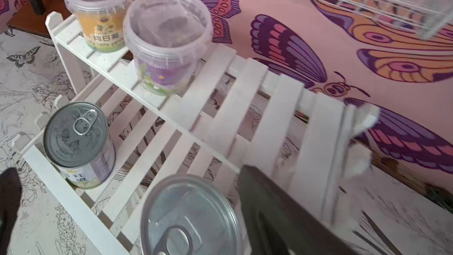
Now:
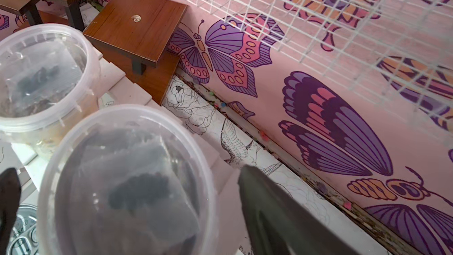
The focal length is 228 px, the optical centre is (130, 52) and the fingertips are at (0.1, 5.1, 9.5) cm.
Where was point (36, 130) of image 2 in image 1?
[109, 9]
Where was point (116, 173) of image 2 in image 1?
[161, 17]
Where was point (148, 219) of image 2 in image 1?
[179, 31]
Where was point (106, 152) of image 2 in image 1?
[154, 10]
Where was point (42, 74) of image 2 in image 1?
out of view
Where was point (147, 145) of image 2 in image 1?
[174, 7]
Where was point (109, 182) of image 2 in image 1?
[158, 21]
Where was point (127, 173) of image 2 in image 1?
[166, 17]
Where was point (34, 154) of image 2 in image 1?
[91, 50]
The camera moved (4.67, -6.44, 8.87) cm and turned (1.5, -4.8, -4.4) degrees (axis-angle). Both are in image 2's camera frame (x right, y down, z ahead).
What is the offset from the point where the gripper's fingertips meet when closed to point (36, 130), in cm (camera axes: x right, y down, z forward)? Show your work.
In image 1: (109, 9)
Lens distortion: small, but non-square pixels can throw off triangulation
Estimated depth ≈ 10.8 cm
Right of the camera ≈ -4.5 cm
Down from the camera ≈ 3.5 cm
Offset = (right, down, depth) - fingertips = (-4.5, 3.5, 10.8) - (0.1, 5.1, 9.5) = (-4.6, -1.6, 1.3) cm
Between the fingers? no
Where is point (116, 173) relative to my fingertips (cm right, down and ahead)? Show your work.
In image 1: (161, 17)
Lens distortion: small, but non-square pixels can throw off triangulation
Estimated depth ≈ 9.4 cm
Right of the camera ≈ -0.6 cm
Down from the camera ≈ 4.7 cm
Offset = (right, down, depth) - fingertips = (-0.6, 4.7, 9.4) - (0.1, 5.1, 9.5) = (-0.7, -0.4, -0.1) cm
Between the fingers? yes
